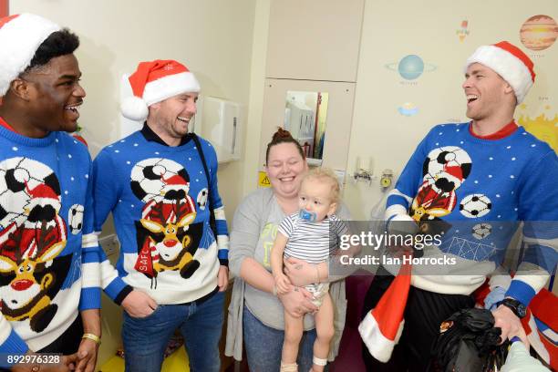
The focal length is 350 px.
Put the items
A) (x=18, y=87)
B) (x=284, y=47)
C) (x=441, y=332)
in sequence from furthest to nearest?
(x=284, y=47) → (x=441, y=332) → (x=18, y=87)

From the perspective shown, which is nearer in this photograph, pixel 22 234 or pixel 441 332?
pixel 22 234

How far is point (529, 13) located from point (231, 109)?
6.74 feet

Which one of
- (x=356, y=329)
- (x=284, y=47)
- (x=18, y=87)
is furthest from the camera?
(x=284, y=47)

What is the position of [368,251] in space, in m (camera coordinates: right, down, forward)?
(0.43, 0.31, 1.67)

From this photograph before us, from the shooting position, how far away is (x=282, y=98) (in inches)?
115

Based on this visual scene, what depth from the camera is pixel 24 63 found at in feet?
3.19

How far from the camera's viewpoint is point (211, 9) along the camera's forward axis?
241cm

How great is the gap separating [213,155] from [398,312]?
112 cm

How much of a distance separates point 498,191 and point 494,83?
18.2 inches

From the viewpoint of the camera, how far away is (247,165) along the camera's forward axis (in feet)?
10.4

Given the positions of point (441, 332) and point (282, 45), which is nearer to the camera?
point (441, 332)

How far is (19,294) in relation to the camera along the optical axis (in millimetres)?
1019

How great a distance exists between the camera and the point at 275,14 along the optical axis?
2.88 meters

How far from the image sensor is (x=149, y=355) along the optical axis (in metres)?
1.51

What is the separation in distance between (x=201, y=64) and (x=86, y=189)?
1433mm

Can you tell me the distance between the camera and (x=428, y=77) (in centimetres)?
247

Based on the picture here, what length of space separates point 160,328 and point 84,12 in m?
1.43

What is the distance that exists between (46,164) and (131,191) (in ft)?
1.28

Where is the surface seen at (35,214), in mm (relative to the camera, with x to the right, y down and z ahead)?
(-730, 86, 1040)

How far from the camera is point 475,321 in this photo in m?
1.22

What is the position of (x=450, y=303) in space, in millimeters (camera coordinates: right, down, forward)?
(708, 483, 1431)

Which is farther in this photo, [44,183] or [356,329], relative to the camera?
[356,329]
